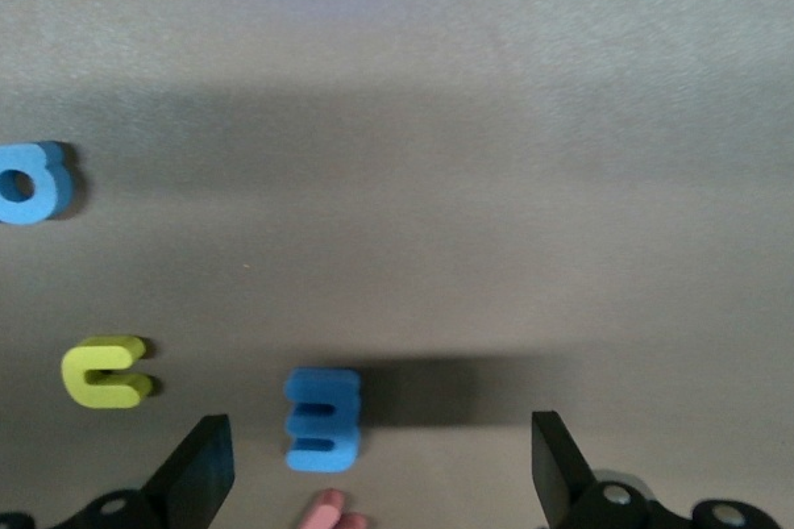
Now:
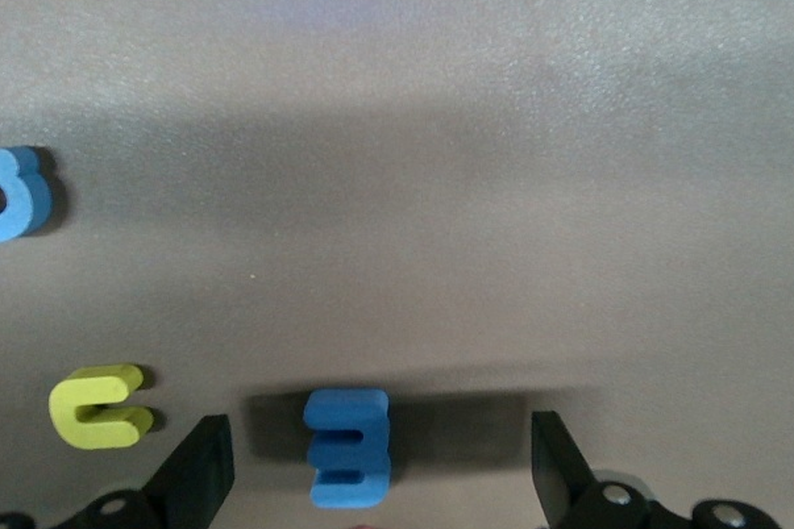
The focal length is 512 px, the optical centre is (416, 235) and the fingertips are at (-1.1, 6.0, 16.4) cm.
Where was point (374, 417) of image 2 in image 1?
[348, 394]
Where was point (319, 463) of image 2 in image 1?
[295, 432]
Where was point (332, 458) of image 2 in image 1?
[307, 428]
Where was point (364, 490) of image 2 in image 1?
[334, 457]
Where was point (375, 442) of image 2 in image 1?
[347, 416]
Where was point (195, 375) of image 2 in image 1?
[191, 349]
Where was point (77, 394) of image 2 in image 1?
[86, 359]
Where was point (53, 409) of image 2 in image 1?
[64, 372]
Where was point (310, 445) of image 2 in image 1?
[288, 414]
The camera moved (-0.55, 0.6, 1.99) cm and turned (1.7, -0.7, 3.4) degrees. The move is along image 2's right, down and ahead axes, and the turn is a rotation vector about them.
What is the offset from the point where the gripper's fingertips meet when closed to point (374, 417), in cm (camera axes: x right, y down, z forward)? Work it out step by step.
Match in image 1: (348, 394)
Lens distortion: small, but the shift is too small to rely on once the turn is undone
Estimated depth ≈ 14.5 cm
Right of the camera = (x - centre x) · depth / focal length = (374 - 416) · 14.5 / 512 = -1.2 cm
Down from the camera = (y - centre y) · depth / focal length = (417 - 235) · 14.5 / 512 = 5.2 cm
Offset = (right, down, depth) - fingertips = (-1.2, 5.2, 14.5) - (-1.1, 6.0, 16.4) = (-0.1, -0.8, -1.9) cm
Between the fingers? yes
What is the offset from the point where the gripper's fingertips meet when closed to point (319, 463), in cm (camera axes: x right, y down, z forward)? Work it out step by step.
Match in image 1: (295, 432)
Lens distortion: small
Without the rotation = (295, 432) rotated by (-1.7, 0.7, -3.4) degrees = (313, 456)
Shift in y = 456 - 463 = -7 px, too small to triangulate
Estimated depth ≈ 14.9 cm
Right of the camera = (x - centre x) · depth / focal length = (319 - 416) · 14.9 / 512 = -2.8 cm
Down from the camera = (y - centre y) · depth / focal length = (463 - 235) · 14.9 / 512 = 6.6 cm
Offset = (right, down, depth) - fingertips = (-2.8, 6.6, 14.9) - (-1.1, 6.0, 16.4) = (-1.7, 0.6, -1.5) cm
Between the fingers? yes
